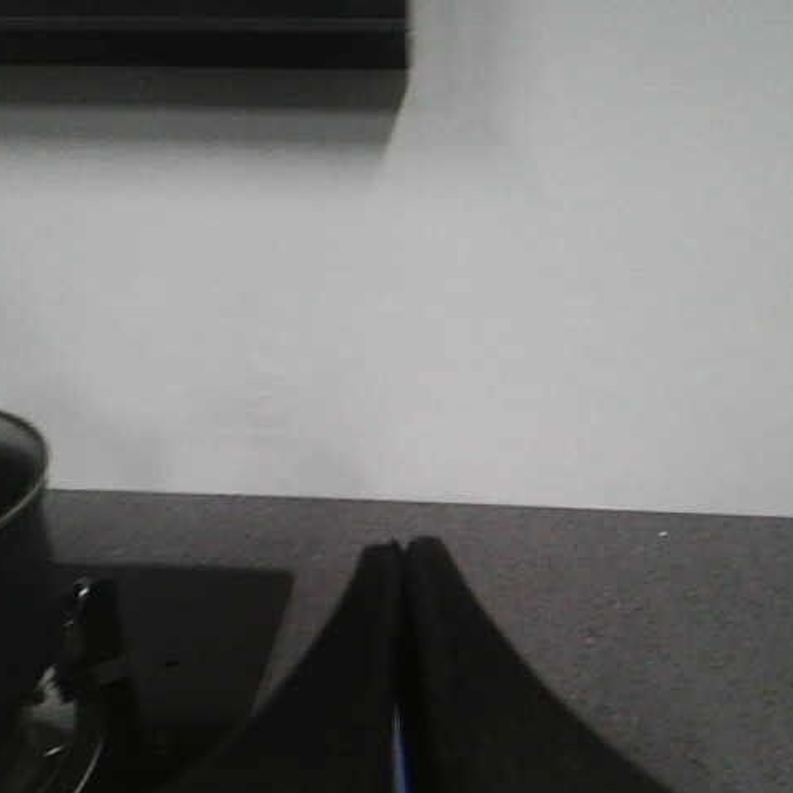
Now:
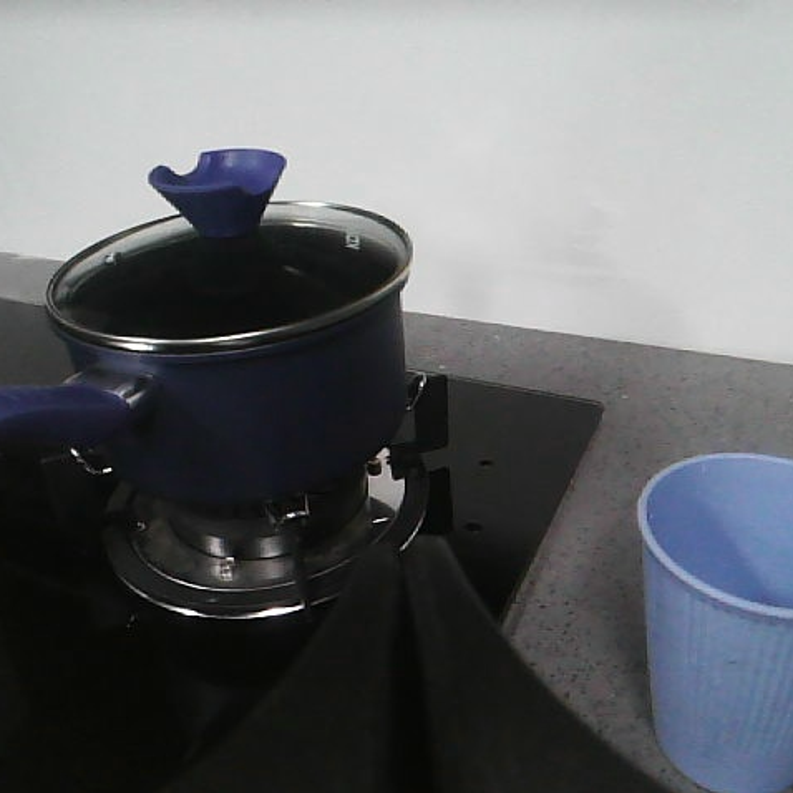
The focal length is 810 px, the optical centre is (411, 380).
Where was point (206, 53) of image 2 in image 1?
out of view
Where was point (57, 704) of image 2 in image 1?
out of view
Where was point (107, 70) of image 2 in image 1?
out of view
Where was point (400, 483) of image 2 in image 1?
[70, 708]
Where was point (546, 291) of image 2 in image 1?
[227, 454]
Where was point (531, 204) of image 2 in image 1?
[202, 371]
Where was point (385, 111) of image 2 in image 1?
[31, 282]
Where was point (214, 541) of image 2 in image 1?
out of view
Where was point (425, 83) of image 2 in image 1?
[75, 254]
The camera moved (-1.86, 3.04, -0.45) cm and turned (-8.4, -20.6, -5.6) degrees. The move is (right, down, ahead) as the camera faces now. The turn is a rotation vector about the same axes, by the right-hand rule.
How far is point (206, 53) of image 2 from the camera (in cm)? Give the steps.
Same point in image 1: out of view, so can't triangulate
Depth ≈ 62.2 cm
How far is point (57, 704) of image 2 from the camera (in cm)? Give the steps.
Same point in image 1: out of view, so can't triangulate
Depth ≈ 35.0 cm
